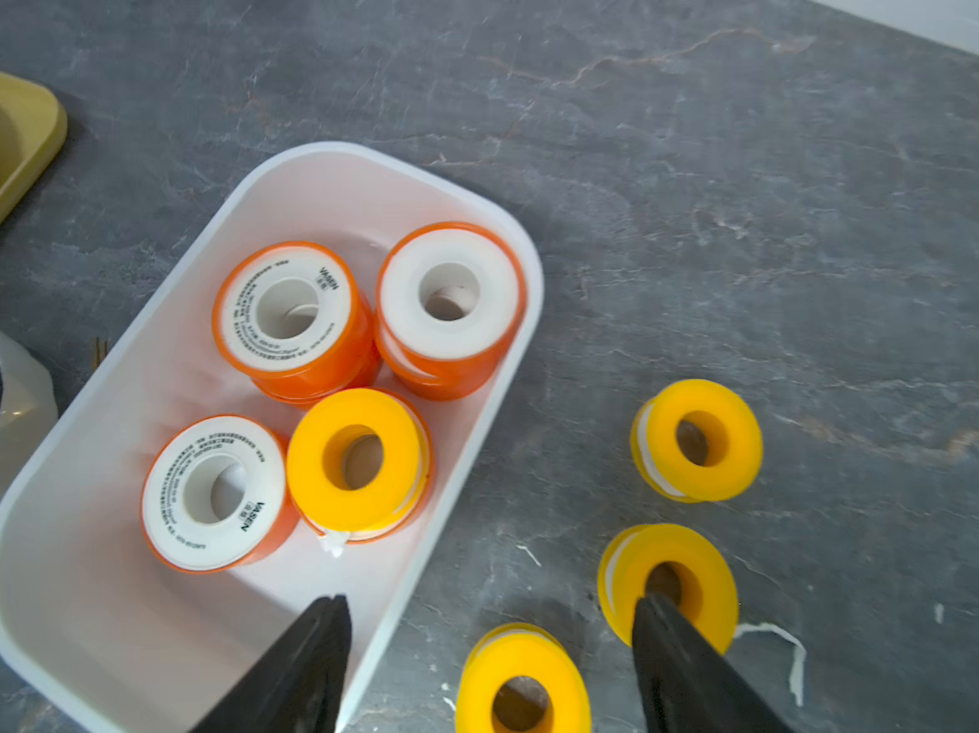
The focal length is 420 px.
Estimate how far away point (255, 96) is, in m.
0.317
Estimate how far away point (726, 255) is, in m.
0.272
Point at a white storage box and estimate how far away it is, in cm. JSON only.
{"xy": [127, 637], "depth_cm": 18.5}
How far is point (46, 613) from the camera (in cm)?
17.0
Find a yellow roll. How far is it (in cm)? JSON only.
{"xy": [517, 650], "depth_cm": 18.8}
